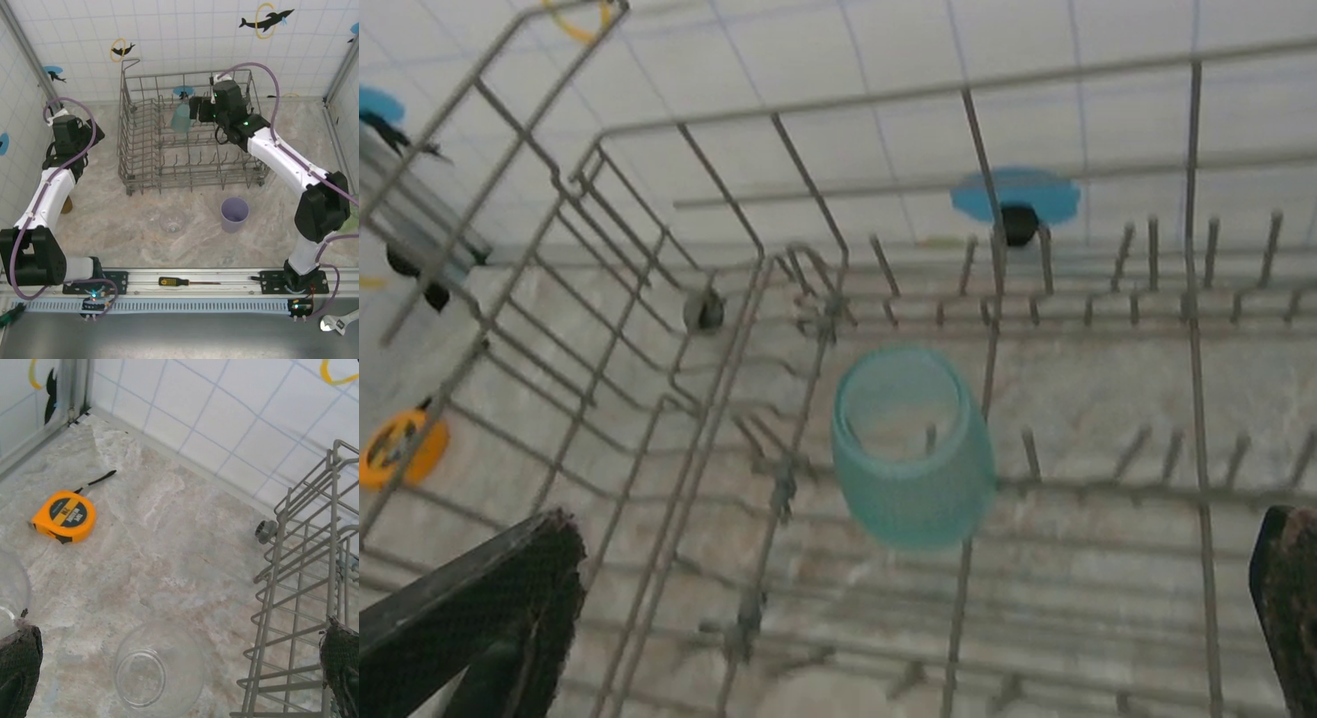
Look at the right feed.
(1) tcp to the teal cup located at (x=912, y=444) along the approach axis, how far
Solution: Roughly 14.1 cm.
